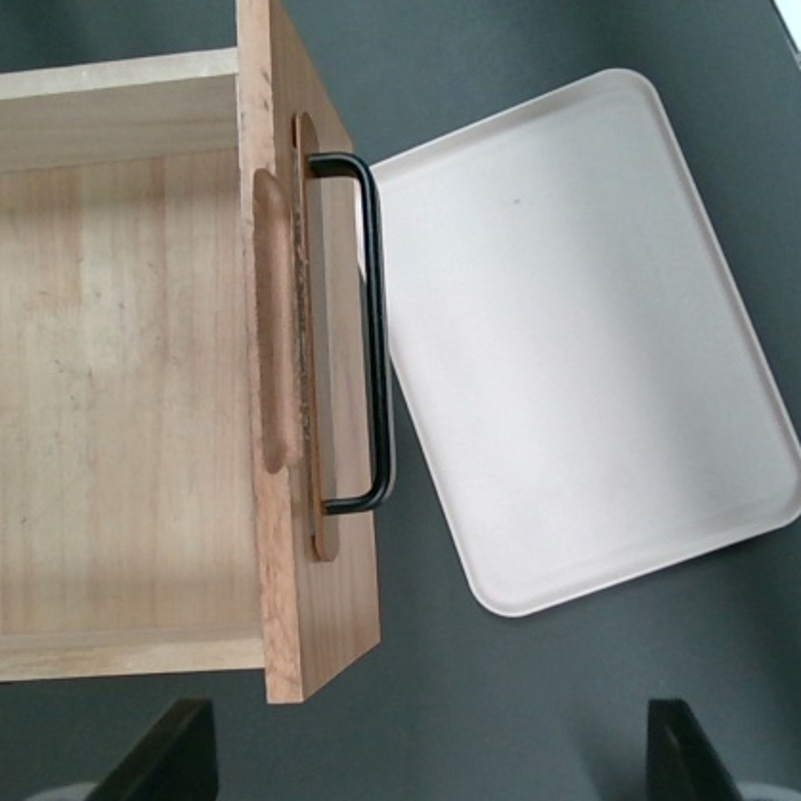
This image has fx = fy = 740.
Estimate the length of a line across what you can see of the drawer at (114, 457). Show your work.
Real span ≈ 28.3 cm
Edge pixels: (114, 62), (114, 673)
Span in the image = 673 - 62 = 611 px
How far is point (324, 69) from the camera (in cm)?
62.6
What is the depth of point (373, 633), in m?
0.44
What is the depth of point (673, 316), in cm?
57.3
